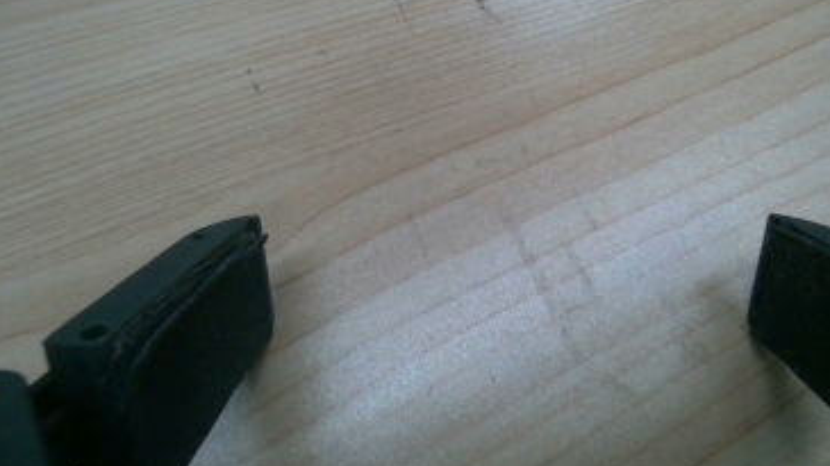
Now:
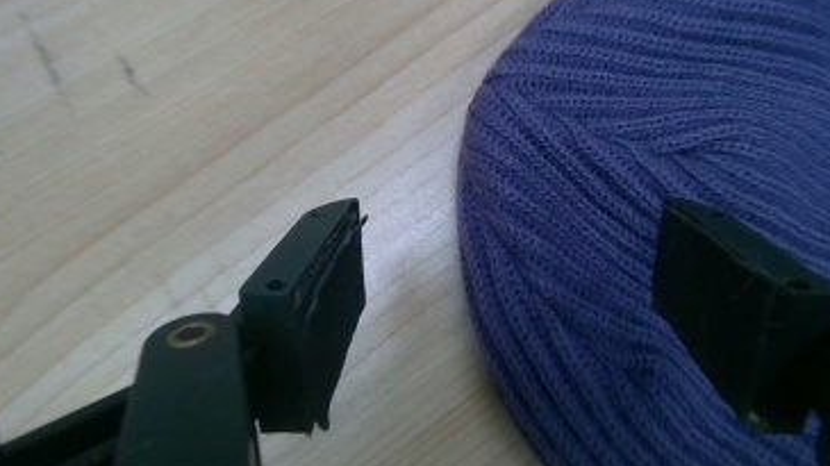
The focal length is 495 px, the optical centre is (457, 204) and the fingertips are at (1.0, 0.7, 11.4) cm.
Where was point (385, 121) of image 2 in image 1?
[796, 94]
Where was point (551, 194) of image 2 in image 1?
out of view
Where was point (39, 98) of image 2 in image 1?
[376, 8]
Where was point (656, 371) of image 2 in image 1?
out of view
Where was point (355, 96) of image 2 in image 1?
[756, 62]
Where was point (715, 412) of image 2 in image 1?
out of view
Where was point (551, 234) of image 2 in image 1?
out of view
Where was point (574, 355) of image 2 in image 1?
out of view
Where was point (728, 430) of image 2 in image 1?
out of view
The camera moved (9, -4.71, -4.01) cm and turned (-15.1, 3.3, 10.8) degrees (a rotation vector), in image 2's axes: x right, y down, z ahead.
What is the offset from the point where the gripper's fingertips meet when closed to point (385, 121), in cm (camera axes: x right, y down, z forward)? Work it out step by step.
In image 1: (796, 94)
Lens distortion: small
With the camera's turn undone = (796, 94) rotated by (15.1, -3.3, -10.8) degrees = (751, -114)
Disparity in x = 751 - 385 = 366 px
Pixels from centre = 751 - 457 = 294 px
Depth = (focal length * move right - pixels from centre * move ahead) / disparity = (495 * 9 - 294 * (-4.01)) / 366 = (4455 - (-1178.94)) / 366 = 5633.94 / 366 = 15.4 cm
Right of the camera = (x - centre x) * depth / focal length = (385 - 457) * 15.4 / 495 = -2.2 cm
Down from the camera = (y - centre y) * depth / focal length = (121 - 204) * 15.4 / 495 = -2.6 cm
From the fingertips = (right, down, depth) - fingertips = (-2.2, -2.6, 15.4) - (1.0, 0.7, 11.4) = (-3.2, -3.3, 4.0) cm
Between the fingers? no
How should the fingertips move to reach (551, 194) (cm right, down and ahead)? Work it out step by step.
In image 1: out of view, so can't triangulate
Depth by eye: about 14.0 cm
Right of the camera = (x - centre x) * depth / focal length = (551 - 457) * 14.0 / 495 = 2.7 cm
Down from the camera = (y - centre y) * depth / focal length = (194 - 204) * 14.0 / 495 = -0.3 cm
From the fingertips = (right, down, depth) - fingertips = (2.7, -0.3, 14.0) - (1.0, 0.7, 11.4) = (1.7, -1.0, 2.6) cm
Between the fingers? no
